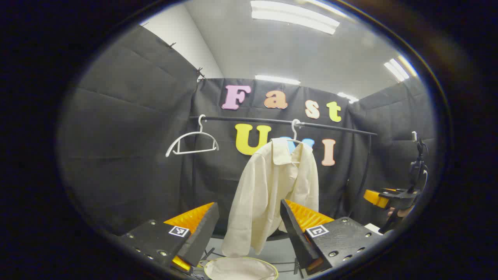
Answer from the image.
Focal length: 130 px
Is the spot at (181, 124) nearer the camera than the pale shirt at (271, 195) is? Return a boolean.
false
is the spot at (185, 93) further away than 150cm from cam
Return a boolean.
false
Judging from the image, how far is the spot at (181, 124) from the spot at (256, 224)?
114.3cm
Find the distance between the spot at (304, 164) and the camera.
52.6cm
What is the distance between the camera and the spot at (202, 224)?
9.0cm
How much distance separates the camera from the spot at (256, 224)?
40.4cm
